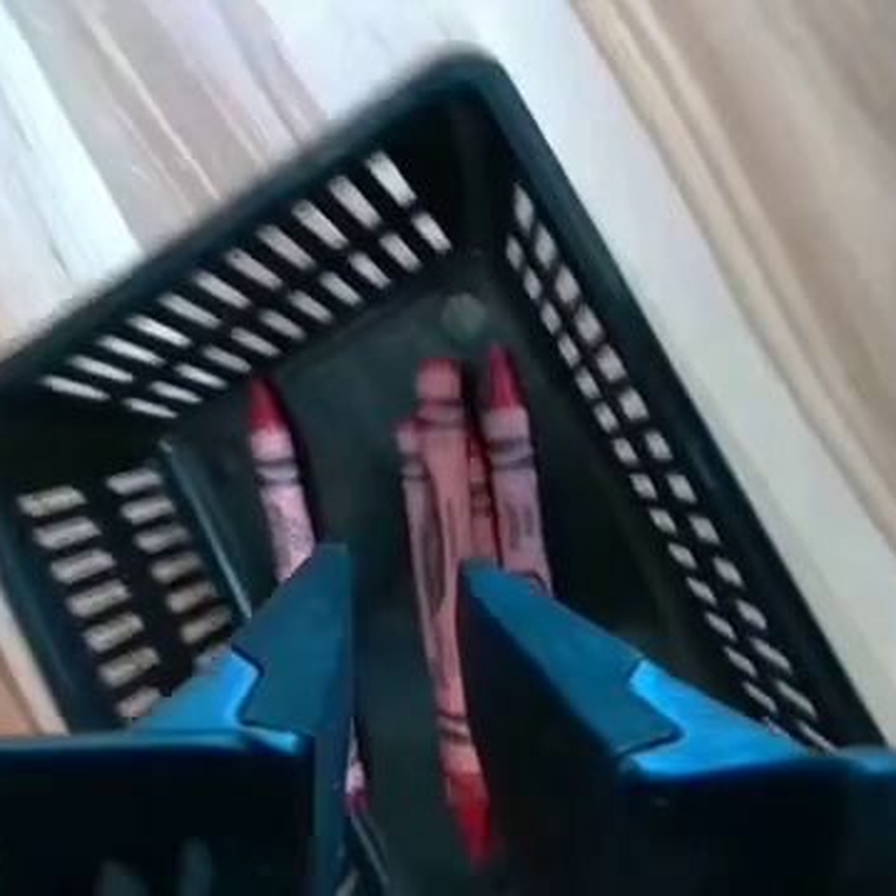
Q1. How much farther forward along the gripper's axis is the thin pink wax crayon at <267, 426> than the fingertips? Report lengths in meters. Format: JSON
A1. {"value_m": 0.068}

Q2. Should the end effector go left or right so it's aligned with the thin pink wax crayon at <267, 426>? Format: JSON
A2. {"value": "left"}

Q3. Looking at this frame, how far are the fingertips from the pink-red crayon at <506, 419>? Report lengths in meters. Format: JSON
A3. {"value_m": 0.059}

